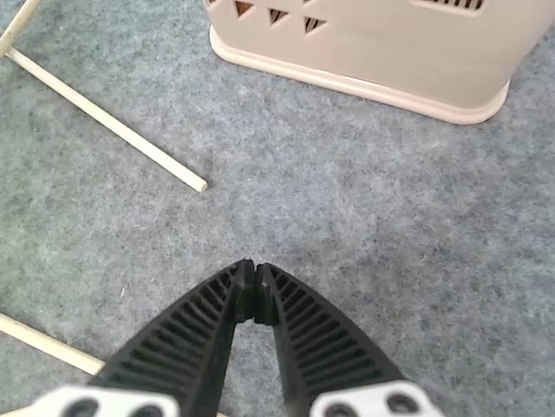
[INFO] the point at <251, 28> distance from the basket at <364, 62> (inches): 2
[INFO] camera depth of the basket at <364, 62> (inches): 7
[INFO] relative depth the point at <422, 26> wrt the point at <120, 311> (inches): -1
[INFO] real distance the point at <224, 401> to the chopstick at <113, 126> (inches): 5
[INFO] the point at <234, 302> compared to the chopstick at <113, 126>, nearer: point at <234, 302>
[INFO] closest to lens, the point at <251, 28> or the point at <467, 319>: point at <467, 319>
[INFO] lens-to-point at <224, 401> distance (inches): 6
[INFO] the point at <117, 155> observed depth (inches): 7
